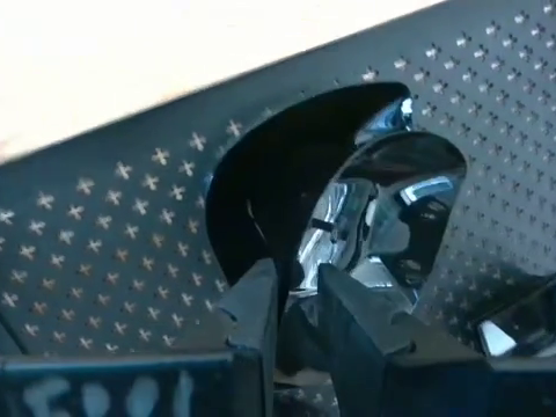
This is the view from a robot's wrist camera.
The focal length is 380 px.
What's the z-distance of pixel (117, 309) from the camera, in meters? Relative to the camera, pixel (117, 309) sits at a depth of 0.163 m.
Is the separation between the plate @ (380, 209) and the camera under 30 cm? Yes
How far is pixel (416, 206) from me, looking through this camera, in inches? From the lens, pixel (416, 206) is about 5.3 in away.
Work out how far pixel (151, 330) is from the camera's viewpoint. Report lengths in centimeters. Along the camera's viewing axis, pixel (151, 330) is 17.0 cm out.
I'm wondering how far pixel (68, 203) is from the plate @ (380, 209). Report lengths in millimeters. The plate @ (380, 209) and pixel (68, 203) are 120 mm apart.
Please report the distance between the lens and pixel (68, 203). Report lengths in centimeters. The camera sees pixel (68, 203) at a depth of 14.6 cm.
